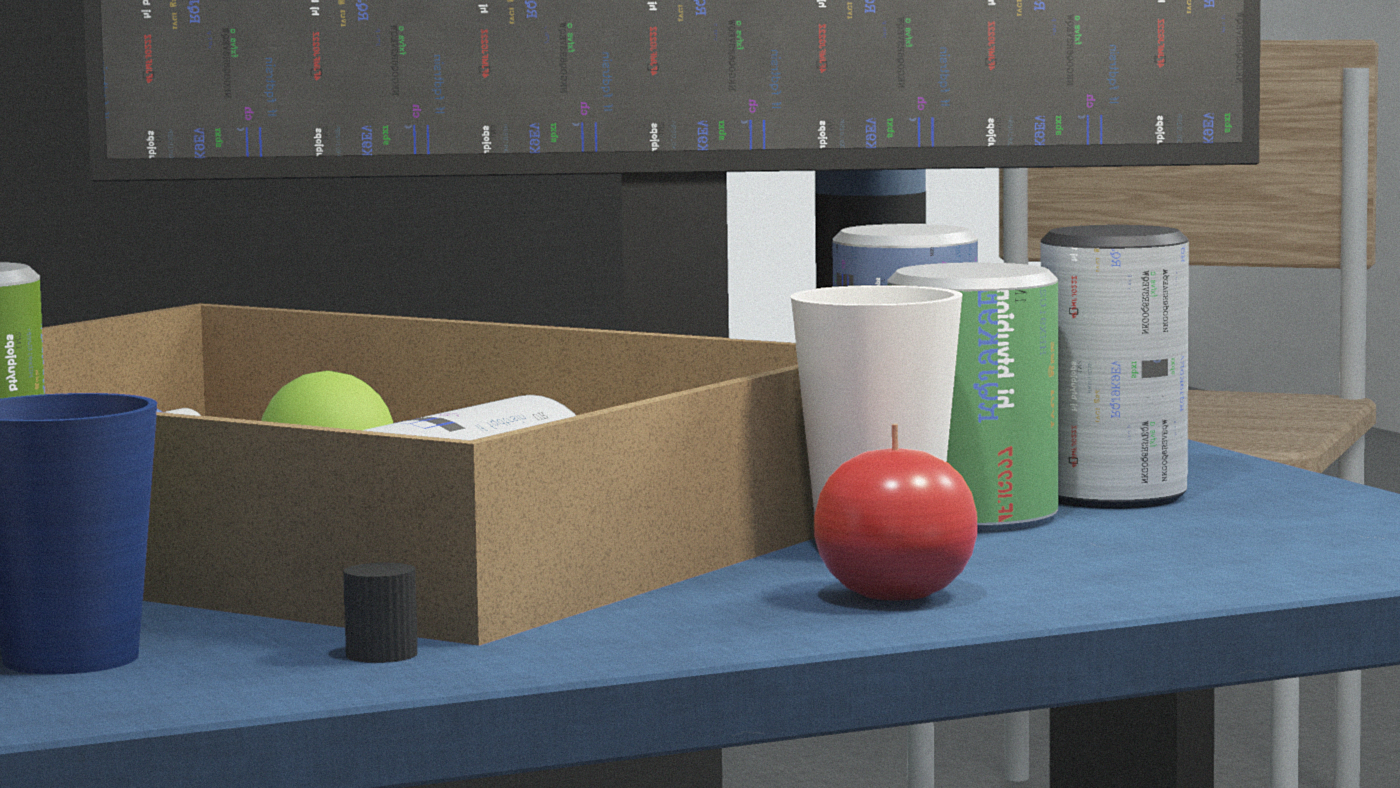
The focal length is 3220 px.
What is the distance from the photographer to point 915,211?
1.787m

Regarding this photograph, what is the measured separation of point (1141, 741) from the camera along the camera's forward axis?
289.2 centimetres

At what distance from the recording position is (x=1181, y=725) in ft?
9.302

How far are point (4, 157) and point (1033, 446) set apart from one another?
0.861 meters

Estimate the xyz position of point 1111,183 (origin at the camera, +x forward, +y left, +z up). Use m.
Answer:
(3.598, -0.459, 0.235)

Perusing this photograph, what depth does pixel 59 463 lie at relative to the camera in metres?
1.128

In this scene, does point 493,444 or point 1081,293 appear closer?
point 493,444

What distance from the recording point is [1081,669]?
1.201 m

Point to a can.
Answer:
(1121, 363)

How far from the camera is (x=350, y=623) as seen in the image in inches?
45.67

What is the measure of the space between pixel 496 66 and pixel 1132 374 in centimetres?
41.4

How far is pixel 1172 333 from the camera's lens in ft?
4.700

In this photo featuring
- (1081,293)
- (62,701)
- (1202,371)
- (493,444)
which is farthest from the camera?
(1202,371)

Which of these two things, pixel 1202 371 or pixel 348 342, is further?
pixel 1202 371

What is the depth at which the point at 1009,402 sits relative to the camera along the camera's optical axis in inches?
54.25

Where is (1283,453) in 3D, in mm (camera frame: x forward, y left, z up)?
(3174, -575, -59)

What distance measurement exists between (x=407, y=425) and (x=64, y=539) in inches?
6.70

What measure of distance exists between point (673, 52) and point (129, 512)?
59.2 cm
